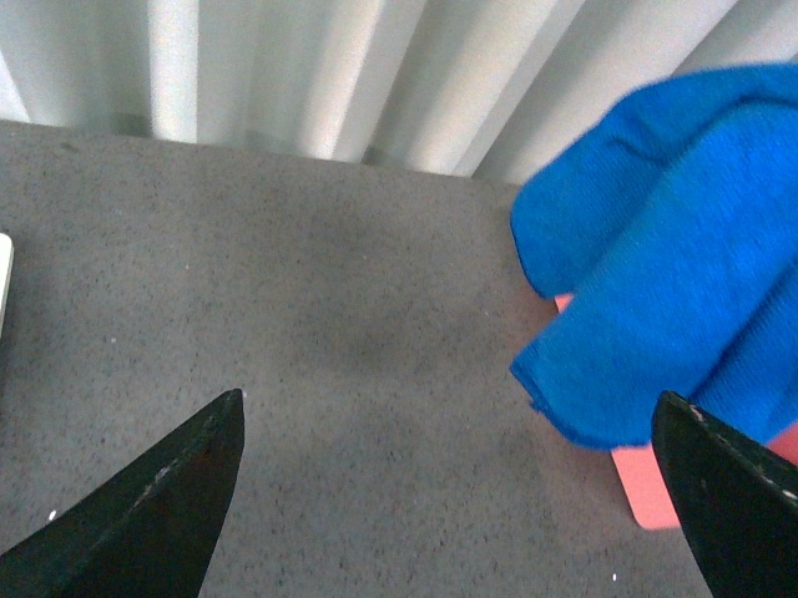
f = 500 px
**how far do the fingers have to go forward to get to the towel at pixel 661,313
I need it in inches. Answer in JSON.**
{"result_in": 3.7}

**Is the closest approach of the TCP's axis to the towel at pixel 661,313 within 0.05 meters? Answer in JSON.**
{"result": false}

